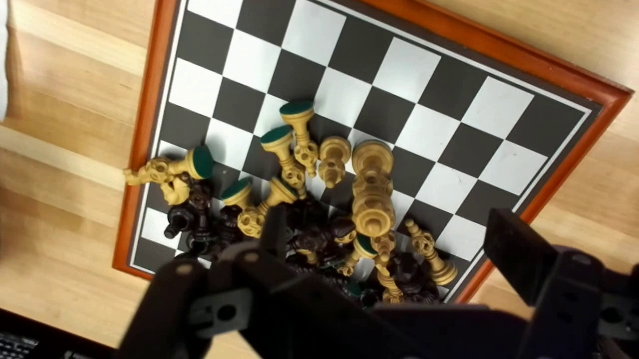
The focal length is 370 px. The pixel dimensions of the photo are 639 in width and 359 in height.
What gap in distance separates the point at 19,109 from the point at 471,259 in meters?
0.473

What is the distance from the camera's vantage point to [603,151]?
316mm

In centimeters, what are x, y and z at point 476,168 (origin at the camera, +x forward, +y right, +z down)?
(31.7, 13.5, -1.0)

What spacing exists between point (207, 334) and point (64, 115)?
1.161 feet

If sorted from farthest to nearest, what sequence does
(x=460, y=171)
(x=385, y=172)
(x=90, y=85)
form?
(x=90, y=85), (x=460, y=171), (x=385, y=172)

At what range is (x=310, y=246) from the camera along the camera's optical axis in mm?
322

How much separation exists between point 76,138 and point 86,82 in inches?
2.49

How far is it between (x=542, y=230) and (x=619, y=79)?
0.145m

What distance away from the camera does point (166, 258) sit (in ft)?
1.328

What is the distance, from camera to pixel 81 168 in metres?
0.388

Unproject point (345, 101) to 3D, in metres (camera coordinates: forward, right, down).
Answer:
(0.306, 0.020, -0.066)

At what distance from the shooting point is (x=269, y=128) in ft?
1.067

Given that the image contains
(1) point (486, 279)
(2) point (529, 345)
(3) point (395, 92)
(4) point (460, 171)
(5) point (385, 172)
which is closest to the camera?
(2) point (529, 345)

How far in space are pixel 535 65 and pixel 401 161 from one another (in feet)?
0.413

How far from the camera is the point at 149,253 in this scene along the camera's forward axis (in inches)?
15.90

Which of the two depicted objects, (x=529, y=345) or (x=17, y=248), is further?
(x=17, y=248)

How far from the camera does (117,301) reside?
466 millimetres

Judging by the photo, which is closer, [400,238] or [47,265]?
[400,238]

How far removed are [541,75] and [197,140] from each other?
0.961ft

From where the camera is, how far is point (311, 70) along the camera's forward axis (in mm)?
299

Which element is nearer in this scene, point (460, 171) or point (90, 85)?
point (460, 171)

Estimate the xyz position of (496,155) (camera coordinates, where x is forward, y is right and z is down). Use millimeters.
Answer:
(310, 149, -21)

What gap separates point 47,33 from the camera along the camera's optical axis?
1.088ft
